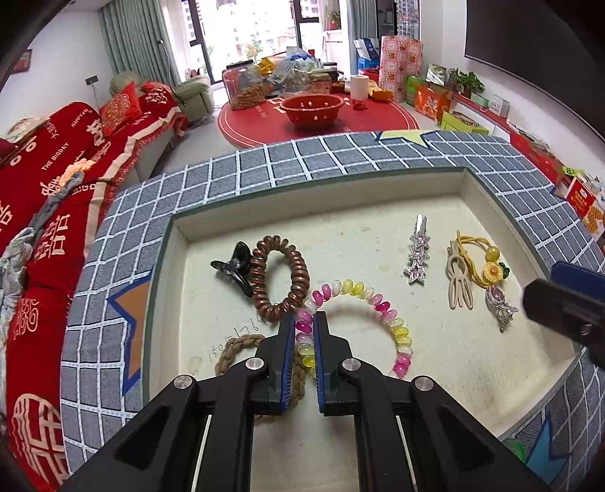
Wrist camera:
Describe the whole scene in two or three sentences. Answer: A pale tray of hair accessories sits on a grey cloth with white grid lines, and black gripper fingers extend over it from the bottom of the view. Behind it is a bright living room with a sofa under red patterned covers on the left and a large dark screen on the right wall. A round table with a red cover holds a red basket, jars and bags near the windows.
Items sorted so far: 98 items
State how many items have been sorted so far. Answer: So far, 98 items have been sorted.
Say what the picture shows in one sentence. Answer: A dark two-fingered gripper reaches over a shallow tray holding hair ties, a beaded loop and clips, with a living room behind it.
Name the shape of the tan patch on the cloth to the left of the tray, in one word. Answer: Star
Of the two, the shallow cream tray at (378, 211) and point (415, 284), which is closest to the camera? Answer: Point (415, 284).
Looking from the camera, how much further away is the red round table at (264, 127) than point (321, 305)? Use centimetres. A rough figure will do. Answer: 49 cm.
